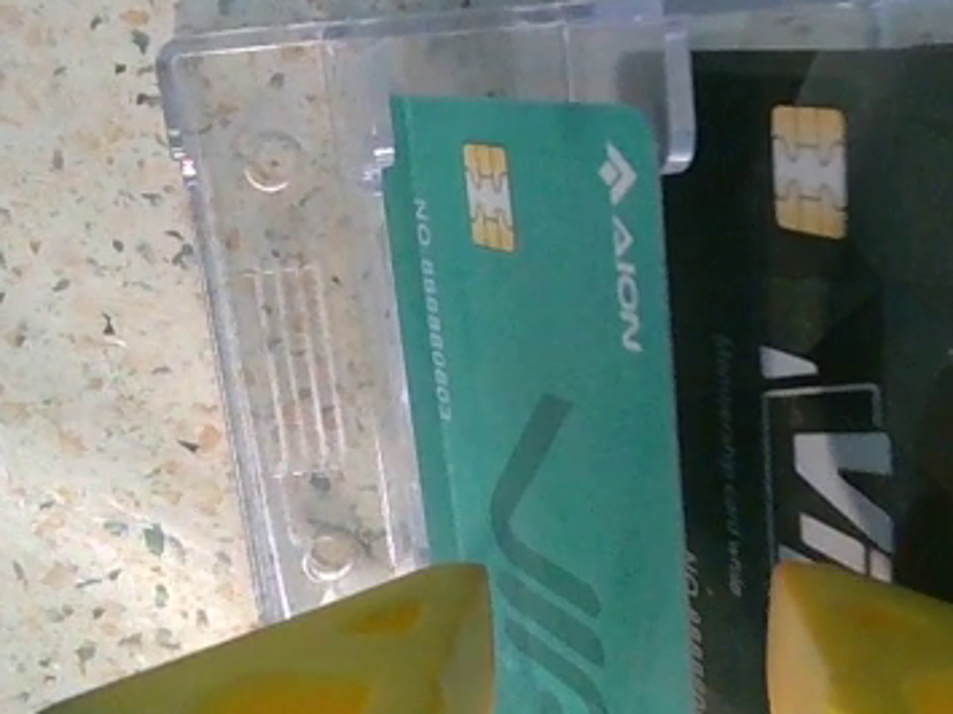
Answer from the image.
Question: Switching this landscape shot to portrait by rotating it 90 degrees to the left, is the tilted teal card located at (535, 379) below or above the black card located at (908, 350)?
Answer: below

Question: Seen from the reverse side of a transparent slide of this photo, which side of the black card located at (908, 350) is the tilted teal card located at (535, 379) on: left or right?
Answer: right

